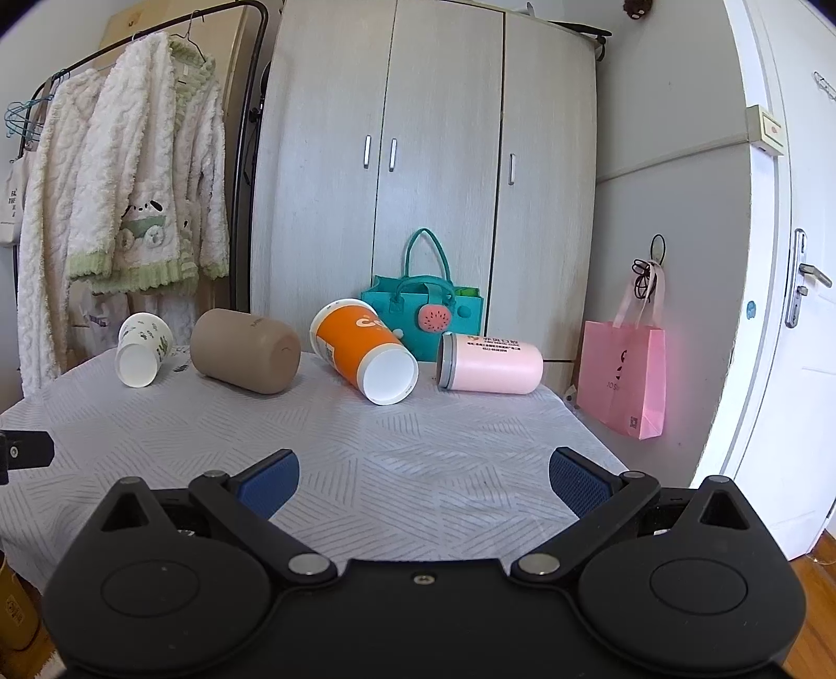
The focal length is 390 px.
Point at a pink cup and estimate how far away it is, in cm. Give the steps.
Position in the image: (491, 363)
Edge pixels: (437, 360), (543, 369)
Span in pixels = √((543 - 437)² + (369 - 360)²) = 106 px
Real span ≈ 12.0 cm
Depth = focal length · real span / span in pixels = 390 · 12.0 / 106 = 44.2 cm
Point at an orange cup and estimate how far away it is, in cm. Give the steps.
Position in the image: (366, 350)
Edge pixels: (341, 376), (388, 328)
Span in pixels = √((388 - 341)² + (376 - 328)²) = 67 px
Real span ≈ 6.9 cm
Depth = focal length · real span / span in pixels = 390 · 6.9 / 67 = 40.2 cm
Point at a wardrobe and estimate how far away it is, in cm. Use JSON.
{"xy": [418, 183], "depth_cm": 103.5}
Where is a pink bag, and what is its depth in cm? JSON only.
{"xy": [625, 384], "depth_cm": 87.9}
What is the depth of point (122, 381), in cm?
33.6
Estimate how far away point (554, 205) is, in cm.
111.5
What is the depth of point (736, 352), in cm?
59.7
